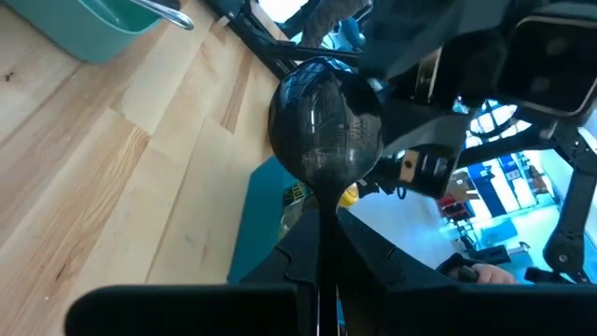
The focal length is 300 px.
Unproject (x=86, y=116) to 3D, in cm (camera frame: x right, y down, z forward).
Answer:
(-17.7, -4.5, 24.7)

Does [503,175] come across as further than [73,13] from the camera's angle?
Yes

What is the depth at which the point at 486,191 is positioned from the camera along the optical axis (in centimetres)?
398.4

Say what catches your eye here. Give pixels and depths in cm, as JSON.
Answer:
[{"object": "black spoon", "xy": [326, 126], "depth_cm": 9.8}]

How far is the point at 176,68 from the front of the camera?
0.358 m

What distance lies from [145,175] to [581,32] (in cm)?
30.7

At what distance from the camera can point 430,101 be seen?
0.180 metres

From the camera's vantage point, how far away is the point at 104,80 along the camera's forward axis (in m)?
0.274

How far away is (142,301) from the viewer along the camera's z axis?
3.5 cm

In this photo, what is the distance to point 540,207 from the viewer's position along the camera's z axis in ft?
11.837

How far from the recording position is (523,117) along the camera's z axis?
0.171 meters

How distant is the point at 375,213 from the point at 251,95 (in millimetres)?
2648

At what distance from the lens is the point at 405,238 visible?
3.294 m

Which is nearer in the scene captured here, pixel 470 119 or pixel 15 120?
pixel 470 119

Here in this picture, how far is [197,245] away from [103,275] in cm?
8.4

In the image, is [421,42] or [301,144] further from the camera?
[421,42]

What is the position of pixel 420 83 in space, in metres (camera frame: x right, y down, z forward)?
(0.070, -0.051, 0.175)

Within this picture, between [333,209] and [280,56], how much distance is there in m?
0.499
